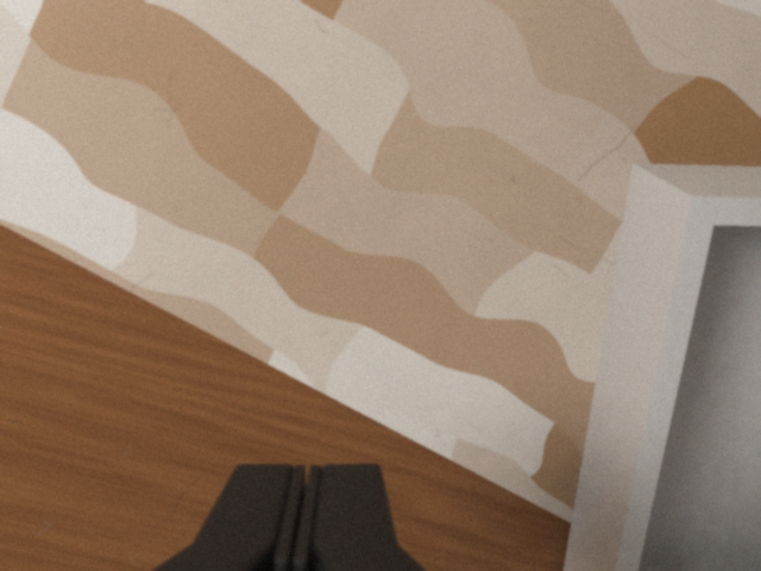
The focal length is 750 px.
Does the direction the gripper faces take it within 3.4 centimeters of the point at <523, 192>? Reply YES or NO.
NO
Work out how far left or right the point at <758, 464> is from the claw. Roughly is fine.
About 12 centimeters right.
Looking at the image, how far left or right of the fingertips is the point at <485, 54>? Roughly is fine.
Estimate: 4 centimeters right.
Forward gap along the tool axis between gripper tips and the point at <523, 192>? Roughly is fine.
Approximately 7 centimeters.
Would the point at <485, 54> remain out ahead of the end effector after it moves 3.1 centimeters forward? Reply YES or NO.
YES
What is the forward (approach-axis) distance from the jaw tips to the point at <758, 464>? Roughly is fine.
9 centimeters in the pointing direction.
